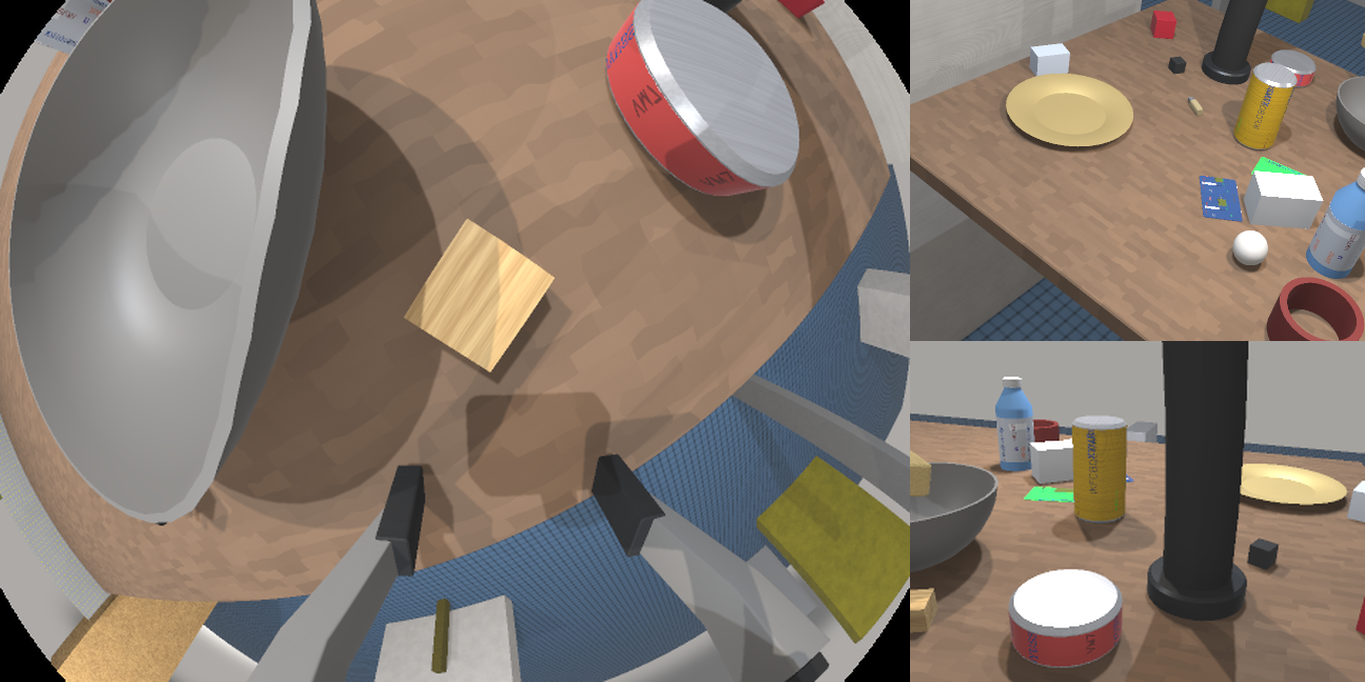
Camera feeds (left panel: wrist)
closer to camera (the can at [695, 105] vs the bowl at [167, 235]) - the can
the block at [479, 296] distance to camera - 8.7 centimetres
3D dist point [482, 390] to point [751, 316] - 13.1 centimetres
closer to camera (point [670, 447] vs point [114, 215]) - point [114, 215]
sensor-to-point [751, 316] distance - 10.4 centimetres
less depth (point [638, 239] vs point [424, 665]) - point [638, 239]
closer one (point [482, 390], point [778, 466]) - point [482, 390]
